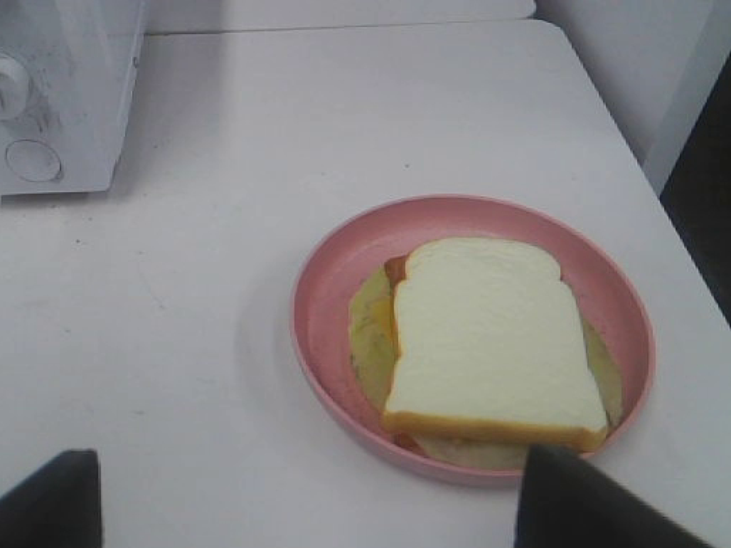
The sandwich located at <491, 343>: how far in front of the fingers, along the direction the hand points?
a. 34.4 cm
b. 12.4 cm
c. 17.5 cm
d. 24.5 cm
d
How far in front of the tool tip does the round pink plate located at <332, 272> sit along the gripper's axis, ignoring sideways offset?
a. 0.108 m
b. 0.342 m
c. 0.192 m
b
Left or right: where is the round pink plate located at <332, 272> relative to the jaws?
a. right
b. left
a
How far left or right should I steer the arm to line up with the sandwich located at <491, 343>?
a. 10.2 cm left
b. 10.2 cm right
b
